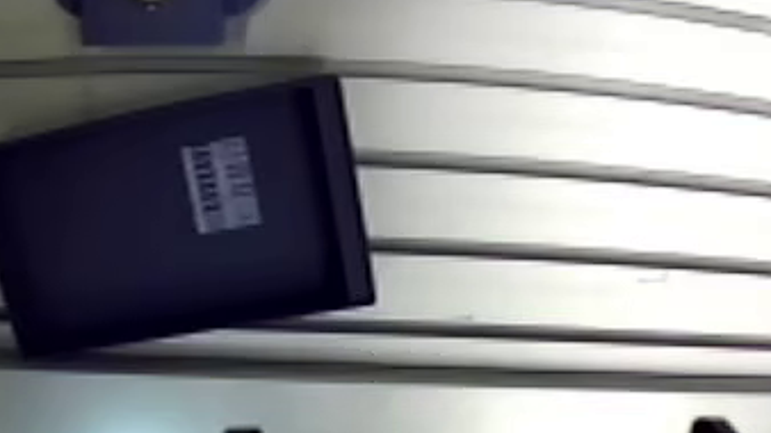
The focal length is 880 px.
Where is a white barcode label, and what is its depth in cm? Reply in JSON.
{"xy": [220, 172], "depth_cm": 47.6}
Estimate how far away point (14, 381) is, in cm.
51.9
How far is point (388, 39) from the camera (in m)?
0.454
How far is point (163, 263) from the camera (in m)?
0.496
